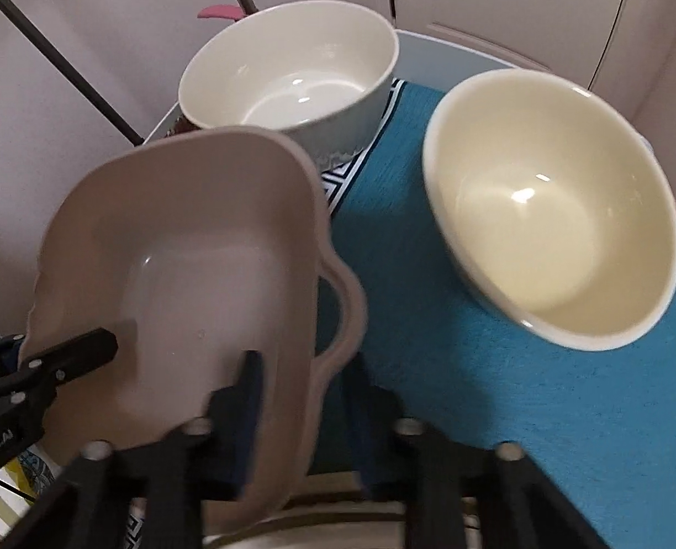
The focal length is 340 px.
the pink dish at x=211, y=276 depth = 13.9 centimeters
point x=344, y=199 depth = 14.3 centimeters
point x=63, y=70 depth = 20.7 centimeters
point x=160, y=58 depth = 42.3 centimeters
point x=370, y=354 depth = 12.3 centimeters
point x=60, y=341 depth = 10.8 centimeters
